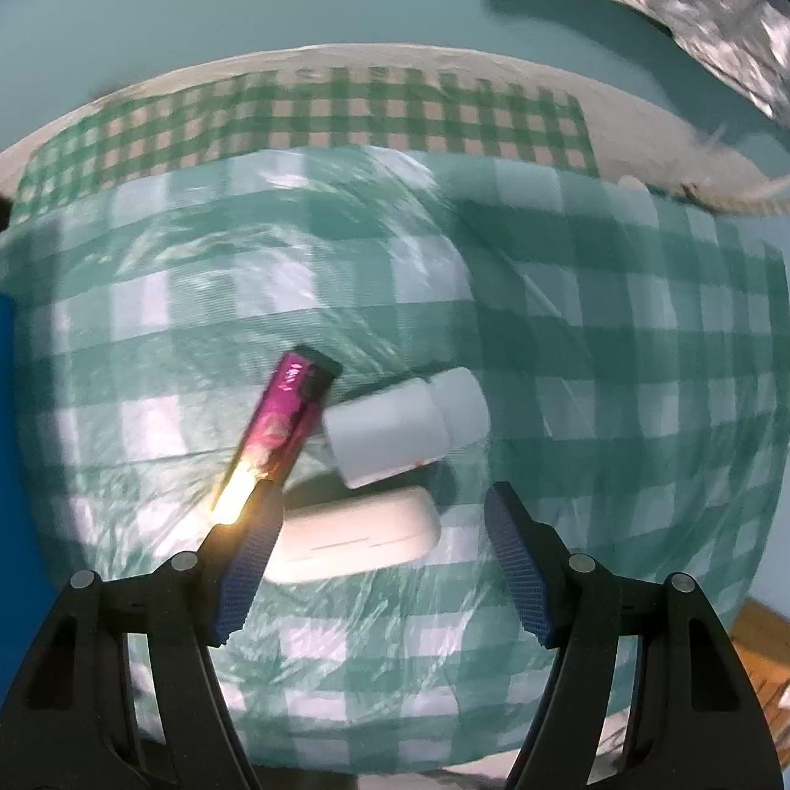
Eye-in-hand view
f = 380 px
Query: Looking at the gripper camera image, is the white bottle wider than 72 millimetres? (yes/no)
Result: no
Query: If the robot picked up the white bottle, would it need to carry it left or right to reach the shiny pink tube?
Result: left
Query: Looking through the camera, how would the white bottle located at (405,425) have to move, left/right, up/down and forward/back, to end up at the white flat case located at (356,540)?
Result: 17 millimetres left; 40 millimetres down; 3 millimetres back
